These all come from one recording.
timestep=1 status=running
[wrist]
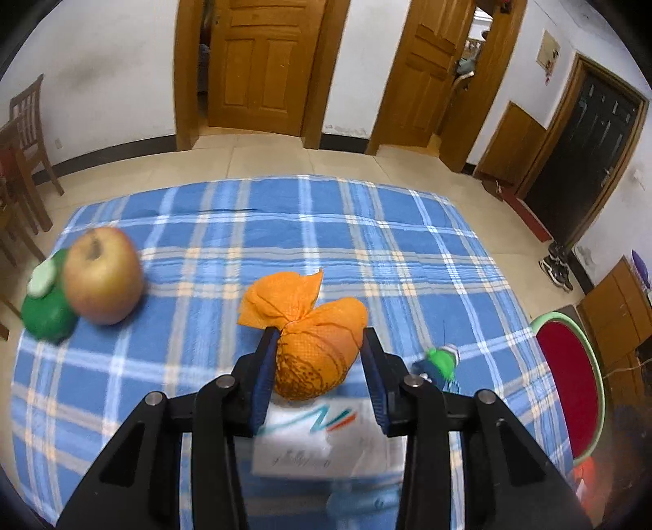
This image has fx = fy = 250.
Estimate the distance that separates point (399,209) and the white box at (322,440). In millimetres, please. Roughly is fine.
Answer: 257 millimeters.
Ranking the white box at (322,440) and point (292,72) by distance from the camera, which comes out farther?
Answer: Point (292,72).
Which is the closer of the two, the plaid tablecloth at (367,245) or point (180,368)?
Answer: Point (180,368).
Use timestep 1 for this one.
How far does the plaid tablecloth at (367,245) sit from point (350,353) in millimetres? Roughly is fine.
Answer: 147 millimeters.
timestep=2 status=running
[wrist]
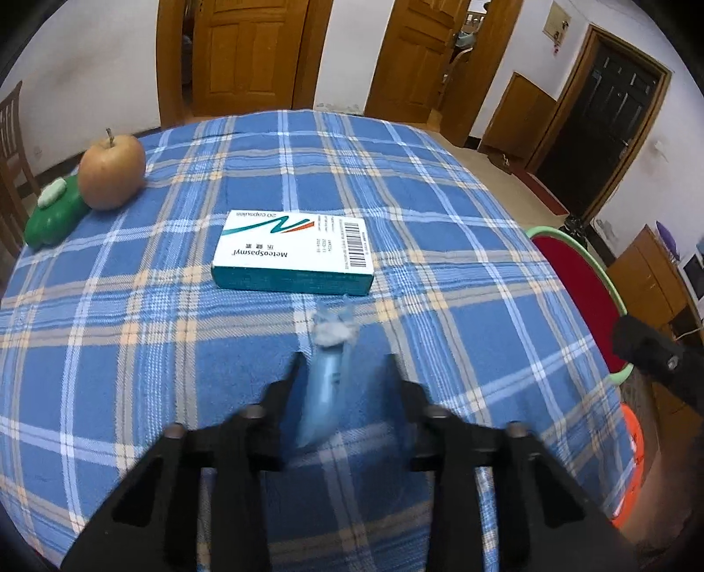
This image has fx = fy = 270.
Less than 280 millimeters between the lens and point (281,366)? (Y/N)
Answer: Y.
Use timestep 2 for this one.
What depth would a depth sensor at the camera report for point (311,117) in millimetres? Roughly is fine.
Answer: 295 millimeters.
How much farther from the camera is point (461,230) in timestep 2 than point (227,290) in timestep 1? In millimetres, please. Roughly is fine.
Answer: 41 millimeters.
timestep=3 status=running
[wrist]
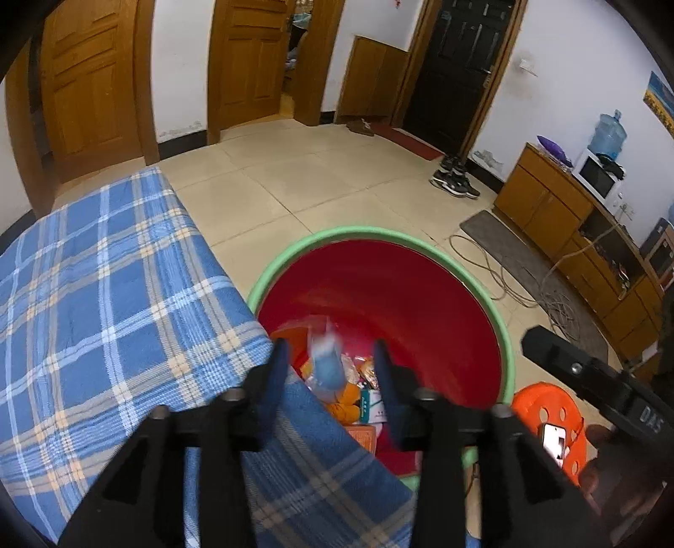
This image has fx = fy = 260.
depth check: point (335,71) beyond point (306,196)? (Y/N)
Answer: Y.
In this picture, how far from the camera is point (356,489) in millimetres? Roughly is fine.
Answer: 109 millimeters.
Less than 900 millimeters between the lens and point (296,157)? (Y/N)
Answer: N.
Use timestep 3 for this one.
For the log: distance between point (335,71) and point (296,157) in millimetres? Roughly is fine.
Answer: 976 millimeters.
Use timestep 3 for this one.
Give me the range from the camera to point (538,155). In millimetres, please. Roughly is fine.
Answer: 1067 millimeters.
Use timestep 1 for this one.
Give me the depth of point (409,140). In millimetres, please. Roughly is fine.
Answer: 2004 millimeters.
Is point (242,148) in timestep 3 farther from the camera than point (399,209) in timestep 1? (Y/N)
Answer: Y.
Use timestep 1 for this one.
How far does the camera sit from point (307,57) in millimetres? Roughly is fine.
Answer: 1213 millimeters.
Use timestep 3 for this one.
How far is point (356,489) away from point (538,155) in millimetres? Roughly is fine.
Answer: 1779 millimeters.
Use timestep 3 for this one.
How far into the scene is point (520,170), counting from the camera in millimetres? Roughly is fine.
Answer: 1221 millimeters.
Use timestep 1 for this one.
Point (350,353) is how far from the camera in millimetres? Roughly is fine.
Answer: 109 millimeters.
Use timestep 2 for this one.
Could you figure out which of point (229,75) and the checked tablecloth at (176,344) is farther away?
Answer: Point (229,75).
